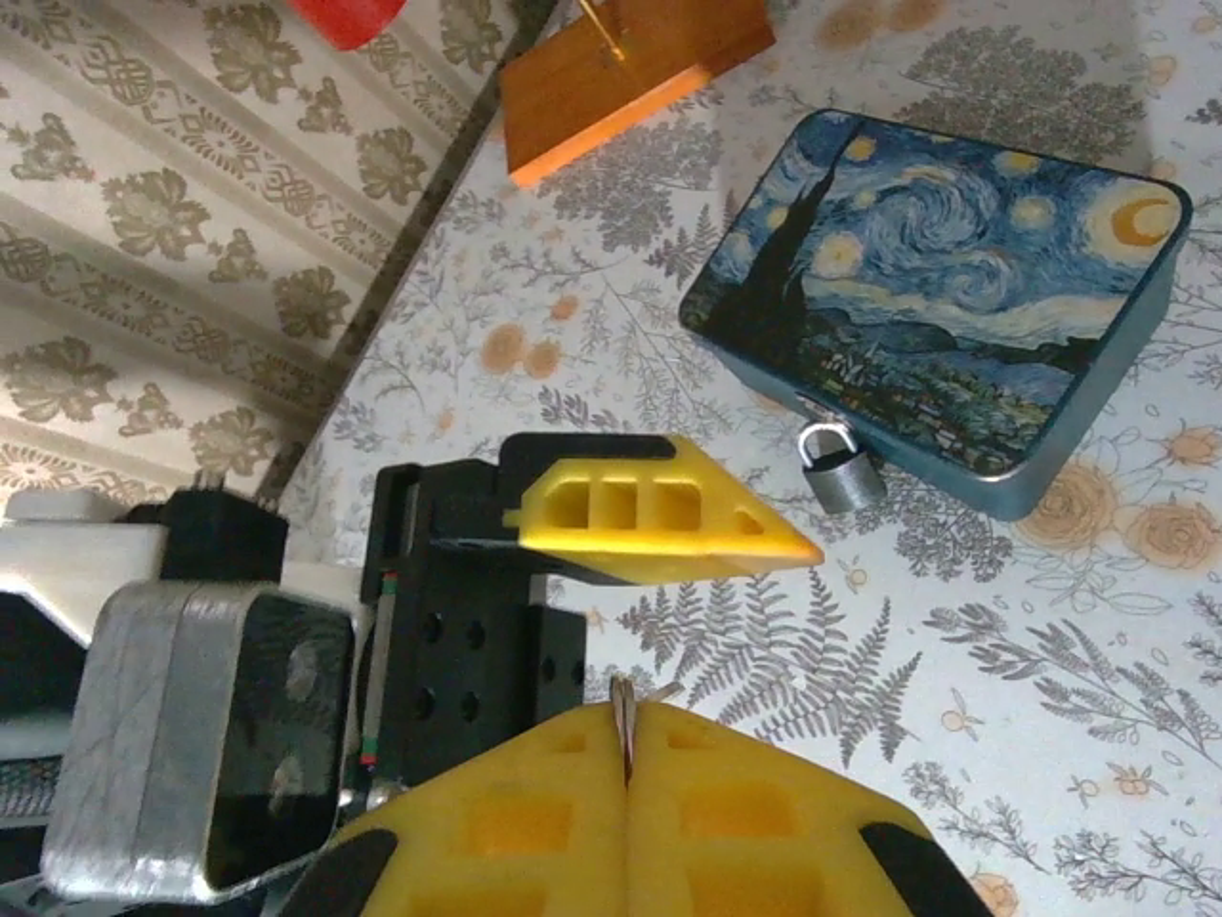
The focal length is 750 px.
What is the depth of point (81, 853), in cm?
9.4
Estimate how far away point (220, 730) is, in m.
0.098
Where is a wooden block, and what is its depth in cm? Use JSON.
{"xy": [569, 96], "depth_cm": 56.0}
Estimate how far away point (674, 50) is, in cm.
51.5
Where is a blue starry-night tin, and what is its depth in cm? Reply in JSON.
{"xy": [951, 291], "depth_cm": 29.8}
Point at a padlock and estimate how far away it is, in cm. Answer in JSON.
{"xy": [842, 476], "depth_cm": 35.0}
